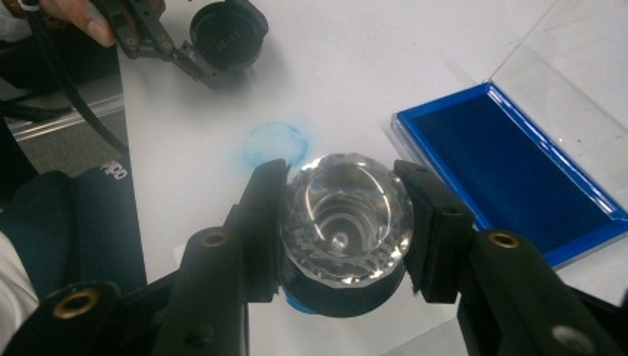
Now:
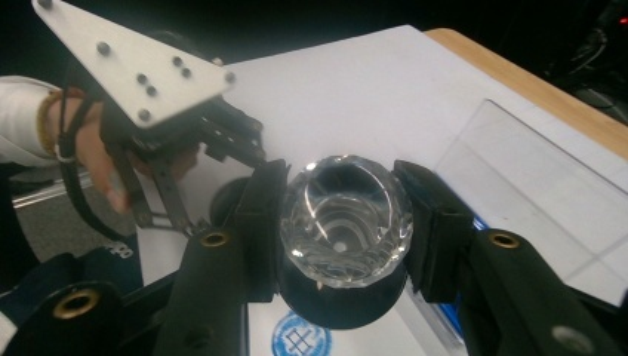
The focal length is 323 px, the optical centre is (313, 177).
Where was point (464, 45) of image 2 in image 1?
out of view
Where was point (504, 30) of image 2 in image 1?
out of view
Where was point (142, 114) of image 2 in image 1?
out of view
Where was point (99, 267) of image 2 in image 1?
[94, 188]
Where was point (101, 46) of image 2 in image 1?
out of view
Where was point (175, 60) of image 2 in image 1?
out of view
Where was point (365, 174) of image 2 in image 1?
moved
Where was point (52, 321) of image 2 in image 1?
on the gripper
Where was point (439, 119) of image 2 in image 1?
[497, 18]
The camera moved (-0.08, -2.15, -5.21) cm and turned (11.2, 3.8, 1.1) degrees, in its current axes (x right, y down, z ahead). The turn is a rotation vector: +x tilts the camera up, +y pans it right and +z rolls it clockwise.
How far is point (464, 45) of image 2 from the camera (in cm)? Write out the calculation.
Match in image 1: out of view, so can't triangulate
Estimated depth: about 56.5 cm
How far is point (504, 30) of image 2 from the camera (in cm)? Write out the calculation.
Match in image 1: out of view, so can't triangulate
Estimated depth: about 138.3 cm
